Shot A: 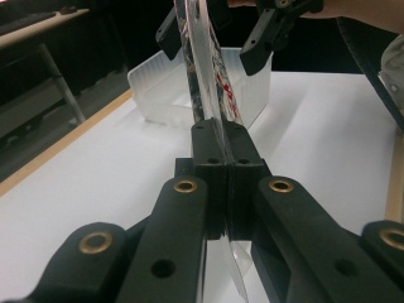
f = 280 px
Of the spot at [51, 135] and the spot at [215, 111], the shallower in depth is the spot at [215, 111].
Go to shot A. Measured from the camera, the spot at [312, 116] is 44.5 centimetres away.
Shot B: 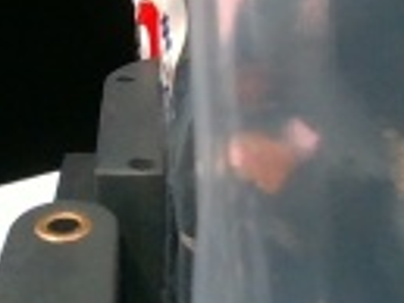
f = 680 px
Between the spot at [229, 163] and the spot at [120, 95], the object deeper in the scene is the spot at [120, 95].
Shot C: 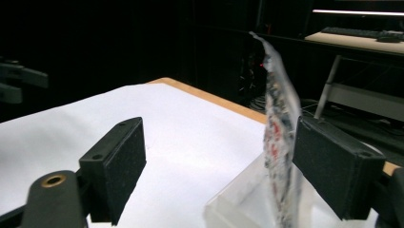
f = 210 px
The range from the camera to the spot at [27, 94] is 102.4 centimetres.
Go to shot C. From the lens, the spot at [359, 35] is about 120.3 centimetres away.
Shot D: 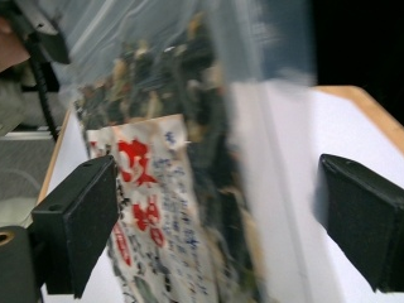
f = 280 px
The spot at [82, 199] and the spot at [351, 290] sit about 29.2 centimetres from each other.
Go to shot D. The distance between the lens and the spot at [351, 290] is 26.9 centimetres.
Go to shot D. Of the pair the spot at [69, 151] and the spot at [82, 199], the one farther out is the spot at [69, 151].
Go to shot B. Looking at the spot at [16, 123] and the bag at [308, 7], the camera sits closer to the bag at [308, 7].
